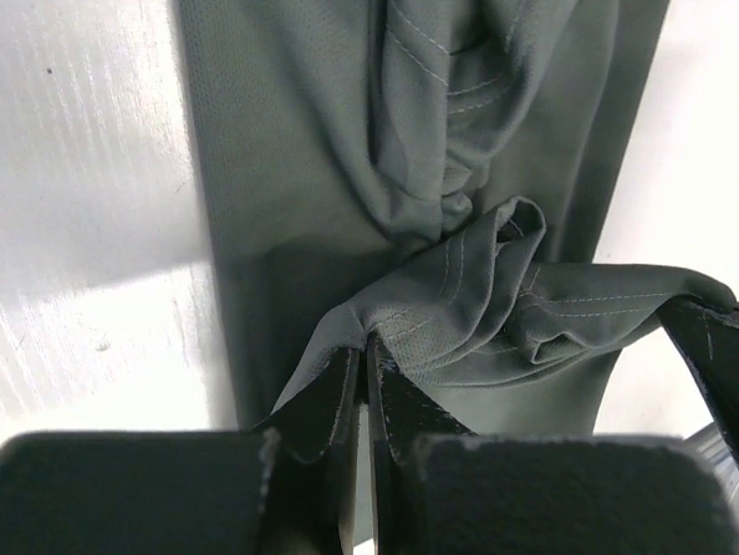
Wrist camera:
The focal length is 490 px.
Say how far the surface at (123, 451) is from the surface at (331, 34). (Unit: inches) Roughly is fine.
=> approximately 5 in
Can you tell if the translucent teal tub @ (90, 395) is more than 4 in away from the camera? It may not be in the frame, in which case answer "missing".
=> missing
